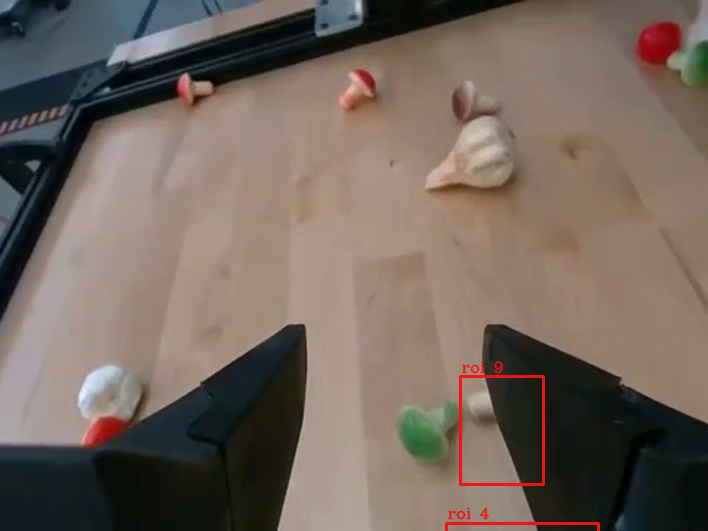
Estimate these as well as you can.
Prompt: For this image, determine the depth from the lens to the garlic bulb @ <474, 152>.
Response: 12.3 in from the camera.

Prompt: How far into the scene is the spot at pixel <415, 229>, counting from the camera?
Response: It's 13.0 in away.

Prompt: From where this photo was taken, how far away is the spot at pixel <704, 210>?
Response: Approximately 11.1 in.

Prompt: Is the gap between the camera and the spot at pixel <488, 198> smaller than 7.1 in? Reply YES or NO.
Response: NO

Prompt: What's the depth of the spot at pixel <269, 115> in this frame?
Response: It's 18.3 in away.

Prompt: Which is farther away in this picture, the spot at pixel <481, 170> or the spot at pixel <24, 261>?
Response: The spot at pixel <24, 261>, it's more distant.

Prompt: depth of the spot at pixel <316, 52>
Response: Depth: 19.8 in.

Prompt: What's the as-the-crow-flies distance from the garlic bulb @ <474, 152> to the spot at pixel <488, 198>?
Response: That's roughly 1.4 in.

